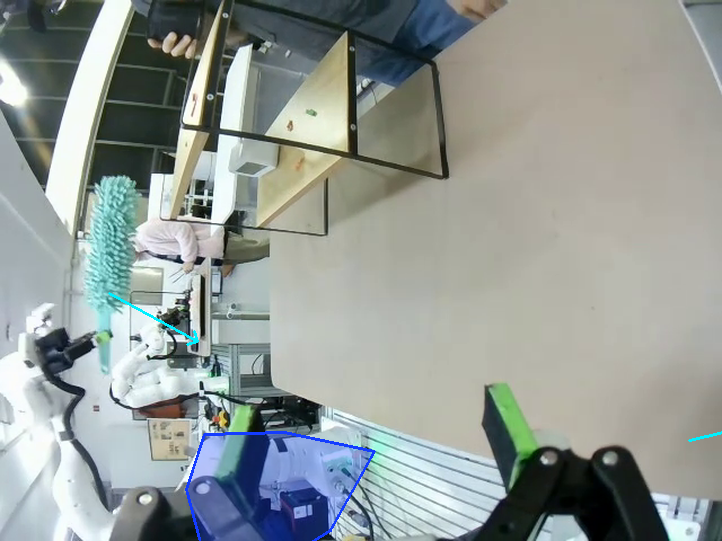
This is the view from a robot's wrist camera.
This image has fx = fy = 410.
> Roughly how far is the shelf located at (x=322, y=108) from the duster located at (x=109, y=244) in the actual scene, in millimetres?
491
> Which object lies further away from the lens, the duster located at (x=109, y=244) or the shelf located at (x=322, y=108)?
duster
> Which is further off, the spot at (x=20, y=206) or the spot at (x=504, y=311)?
spot at (x=20, y=206)
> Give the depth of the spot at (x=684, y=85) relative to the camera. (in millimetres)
261
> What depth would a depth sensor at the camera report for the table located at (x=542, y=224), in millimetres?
421
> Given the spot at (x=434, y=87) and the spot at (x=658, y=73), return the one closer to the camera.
spot at (x=658, y=73)
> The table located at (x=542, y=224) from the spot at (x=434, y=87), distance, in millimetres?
300
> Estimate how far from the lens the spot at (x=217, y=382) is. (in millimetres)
2330
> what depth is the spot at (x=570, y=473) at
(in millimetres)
88
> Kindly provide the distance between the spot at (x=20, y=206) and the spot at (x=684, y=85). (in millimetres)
4283
